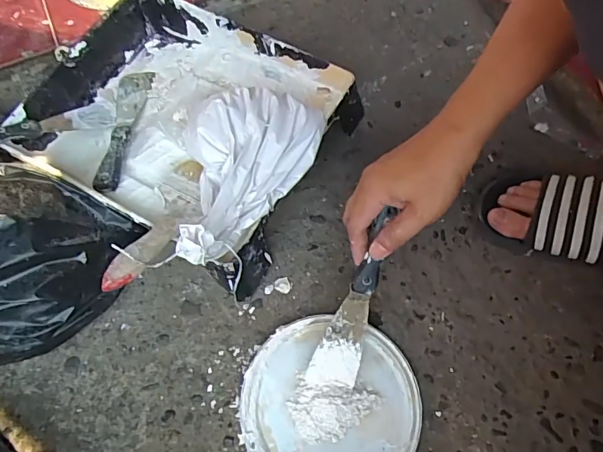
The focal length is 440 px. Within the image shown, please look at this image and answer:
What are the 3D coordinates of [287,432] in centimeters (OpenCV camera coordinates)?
(-1.4, 21.0, 45.1)

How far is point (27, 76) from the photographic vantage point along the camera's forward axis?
67.0 centimetres

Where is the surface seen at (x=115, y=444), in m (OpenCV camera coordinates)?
(-0.192, 0.225, 0.459)

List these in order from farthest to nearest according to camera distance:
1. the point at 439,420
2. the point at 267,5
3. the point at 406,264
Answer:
the point at 267,5 > the point at 406,264 > the point at 439,420

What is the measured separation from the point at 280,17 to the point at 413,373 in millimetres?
559

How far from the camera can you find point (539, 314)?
1.623ft

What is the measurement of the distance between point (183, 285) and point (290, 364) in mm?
158

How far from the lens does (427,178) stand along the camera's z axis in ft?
1.20

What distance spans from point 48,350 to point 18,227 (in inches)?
5.69

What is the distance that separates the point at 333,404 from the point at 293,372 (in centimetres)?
6.0

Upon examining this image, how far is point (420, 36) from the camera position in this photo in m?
0.66

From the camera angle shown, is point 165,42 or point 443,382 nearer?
point 443,382

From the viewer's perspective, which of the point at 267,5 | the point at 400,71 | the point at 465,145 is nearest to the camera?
the point at 465,145

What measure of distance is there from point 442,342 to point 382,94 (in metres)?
0.34

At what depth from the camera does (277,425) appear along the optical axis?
454 mm

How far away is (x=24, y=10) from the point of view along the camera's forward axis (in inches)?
26.77

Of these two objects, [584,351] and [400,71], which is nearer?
[584,351]

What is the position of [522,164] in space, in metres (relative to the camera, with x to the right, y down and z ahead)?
(0.285, -0.079, 0.573)

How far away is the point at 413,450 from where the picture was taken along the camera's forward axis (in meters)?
0.44

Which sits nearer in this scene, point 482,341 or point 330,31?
point 482,341

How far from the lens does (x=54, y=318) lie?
1.488 feet

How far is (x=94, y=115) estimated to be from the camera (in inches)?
23.59

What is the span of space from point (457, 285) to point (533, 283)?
0.09 m
